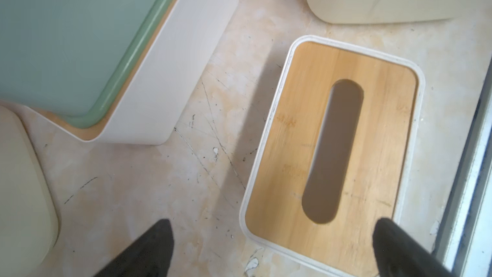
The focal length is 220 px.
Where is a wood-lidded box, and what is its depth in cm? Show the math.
Pixel: (332, 157)
Edge pixels: (305, 264), (370, 49)
Apparent size = sqrt((370 - 305)^2 + (264 - 49)^2) = 225 px
Physical size ≈ 18.2 cm
Distance = focal length * physical size / apparent size = 220 * 18.2 / 225 = 17.8 cm
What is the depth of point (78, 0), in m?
0.128
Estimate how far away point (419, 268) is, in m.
0.068
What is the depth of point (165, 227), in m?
0.089
